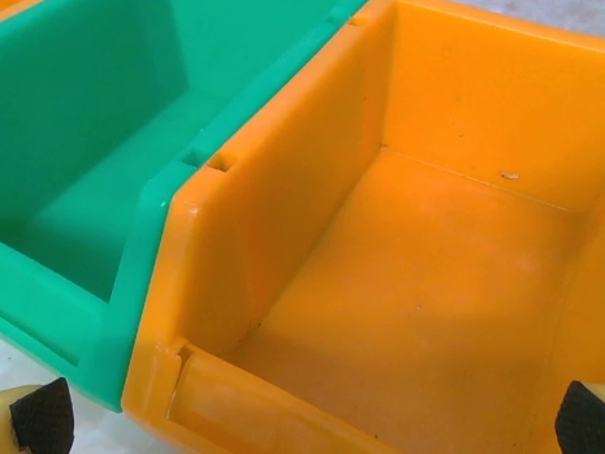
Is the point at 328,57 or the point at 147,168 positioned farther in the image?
the point at 147,168

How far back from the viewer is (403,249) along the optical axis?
0.217 m

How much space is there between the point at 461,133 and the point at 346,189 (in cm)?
5.7

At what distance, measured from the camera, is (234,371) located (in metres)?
0.134

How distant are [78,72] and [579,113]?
210mm

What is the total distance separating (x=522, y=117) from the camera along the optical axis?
0.208m

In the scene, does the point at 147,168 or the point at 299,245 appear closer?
the point at 299,245

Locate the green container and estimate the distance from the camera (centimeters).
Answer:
(50, 122), 22.1 centimeters

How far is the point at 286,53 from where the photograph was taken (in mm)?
177

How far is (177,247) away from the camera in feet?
0.430

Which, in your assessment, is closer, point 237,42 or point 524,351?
point 524,351

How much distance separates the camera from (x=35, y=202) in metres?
0.230

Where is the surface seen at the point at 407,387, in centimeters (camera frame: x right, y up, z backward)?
(3.7, -5.6, -17.8)

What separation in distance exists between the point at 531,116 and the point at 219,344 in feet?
0.496

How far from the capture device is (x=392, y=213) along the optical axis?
0.753ft

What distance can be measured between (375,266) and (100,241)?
0.390 feet

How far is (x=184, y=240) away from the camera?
0.428 ft

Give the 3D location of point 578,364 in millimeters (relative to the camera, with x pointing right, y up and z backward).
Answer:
(82, -41, -150)
